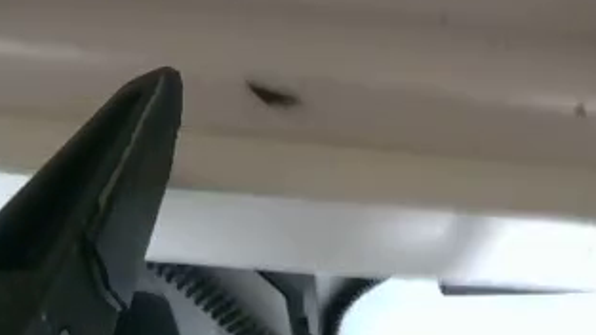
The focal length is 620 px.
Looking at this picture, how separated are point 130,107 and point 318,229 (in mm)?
48

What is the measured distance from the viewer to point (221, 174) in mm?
138

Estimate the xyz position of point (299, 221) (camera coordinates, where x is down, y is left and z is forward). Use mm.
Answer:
(11, -1, 135)

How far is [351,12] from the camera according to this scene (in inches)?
11.08

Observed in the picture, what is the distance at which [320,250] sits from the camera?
0.452 feet

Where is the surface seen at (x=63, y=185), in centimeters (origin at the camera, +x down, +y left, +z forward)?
(0.2, 3.4, 9.7)

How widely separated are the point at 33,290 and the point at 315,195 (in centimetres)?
6.5

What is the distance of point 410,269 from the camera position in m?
0.137

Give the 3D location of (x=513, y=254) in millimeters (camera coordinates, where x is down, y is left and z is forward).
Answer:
(18, -46, 131)

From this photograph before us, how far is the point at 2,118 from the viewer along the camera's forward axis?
148mm

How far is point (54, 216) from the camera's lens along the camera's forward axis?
0.308 ft

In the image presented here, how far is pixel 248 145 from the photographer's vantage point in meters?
0.144

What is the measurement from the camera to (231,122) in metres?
0.146

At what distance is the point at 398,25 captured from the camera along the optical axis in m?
0.275

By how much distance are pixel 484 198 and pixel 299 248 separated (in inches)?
1.61

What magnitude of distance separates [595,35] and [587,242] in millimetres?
181
